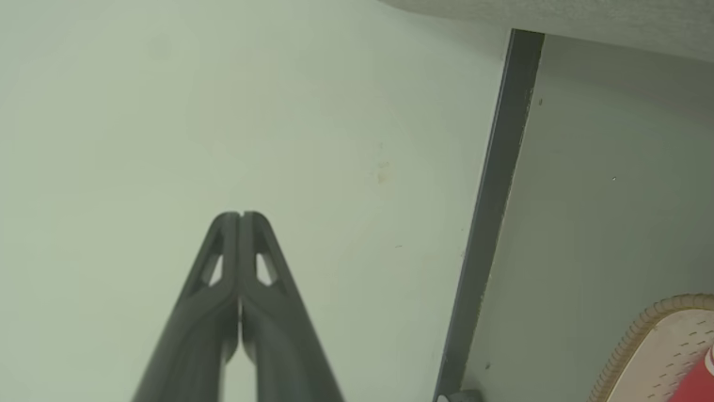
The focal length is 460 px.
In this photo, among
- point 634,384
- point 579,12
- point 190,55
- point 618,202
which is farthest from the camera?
point 618,202

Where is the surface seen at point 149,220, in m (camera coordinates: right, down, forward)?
(-0.274, 0.025, 0.574)

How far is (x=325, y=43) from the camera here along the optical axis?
556mm

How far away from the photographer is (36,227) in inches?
20.49

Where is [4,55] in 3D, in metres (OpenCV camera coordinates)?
(-0.375, -0.159, 0.432)

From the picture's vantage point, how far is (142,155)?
0.534 metres

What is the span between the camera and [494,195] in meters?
0.745

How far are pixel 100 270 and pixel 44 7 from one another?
0.336m

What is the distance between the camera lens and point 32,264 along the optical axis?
1.766ft

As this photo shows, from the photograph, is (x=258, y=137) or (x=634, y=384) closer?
(x=634, y=384)

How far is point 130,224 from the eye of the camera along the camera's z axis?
0.567 meters

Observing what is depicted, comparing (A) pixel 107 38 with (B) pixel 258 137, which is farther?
(B) pixel 258 137

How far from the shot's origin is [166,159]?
0.548 m

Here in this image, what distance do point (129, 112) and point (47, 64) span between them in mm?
100

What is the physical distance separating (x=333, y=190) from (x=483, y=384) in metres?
0.470

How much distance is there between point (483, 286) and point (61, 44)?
0.719 m

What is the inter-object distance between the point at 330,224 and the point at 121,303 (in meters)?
0.325

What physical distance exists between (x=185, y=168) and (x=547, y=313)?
0.538 m

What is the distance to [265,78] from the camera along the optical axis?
1.799ft

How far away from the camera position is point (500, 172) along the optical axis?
72.8cm

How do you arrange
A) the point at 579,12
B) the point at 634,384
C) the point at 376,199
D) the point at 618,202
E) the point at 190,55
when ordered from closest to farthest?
the point at 579,12, the point at 634,384, the point at 190,55, the point at 618,202, the point at 376,199

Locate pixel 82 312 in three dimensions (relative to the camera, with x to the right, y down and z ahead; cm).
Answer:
(-39.0, 15.9, 59.6)
